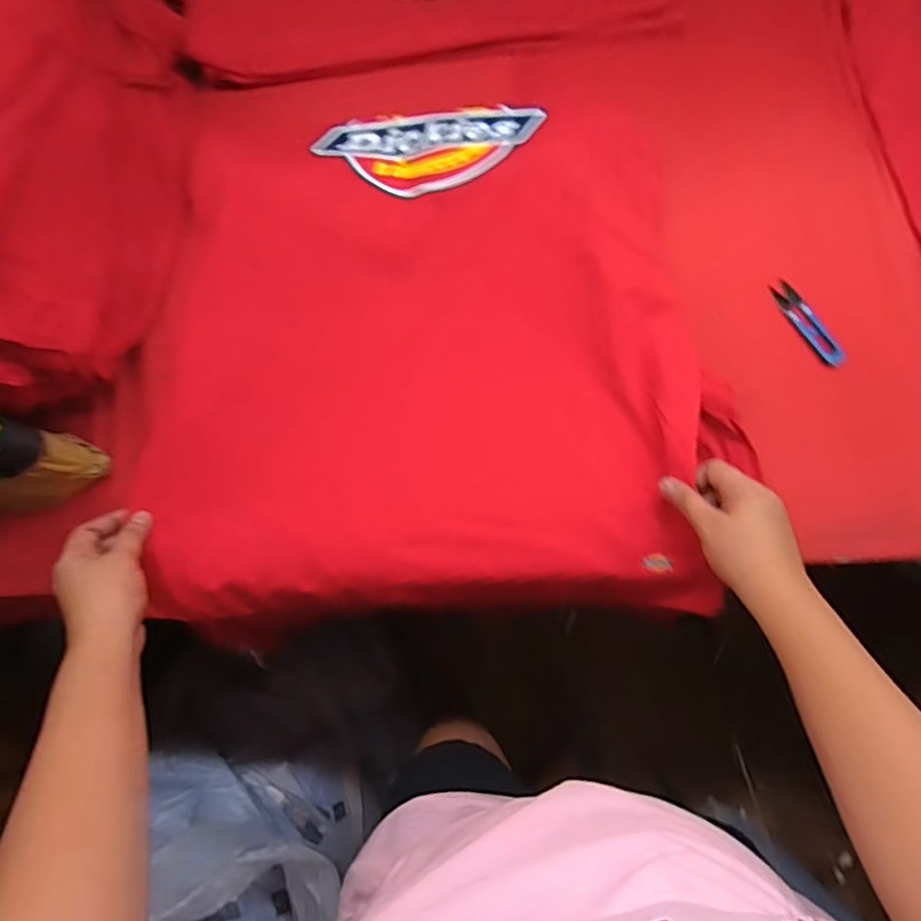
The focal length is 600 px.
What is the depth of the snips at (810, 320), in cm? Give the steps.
Opposite edges: (775, 284), (840, 366)
Actual size: about 10.8 cm
Apparent size = sqrt((840 - 775)^2 + (366 - 284)^2) = 105 px
Depth = focal length * actual size / apparent size = 600 * 10.8 / 105 = 61.7 cm
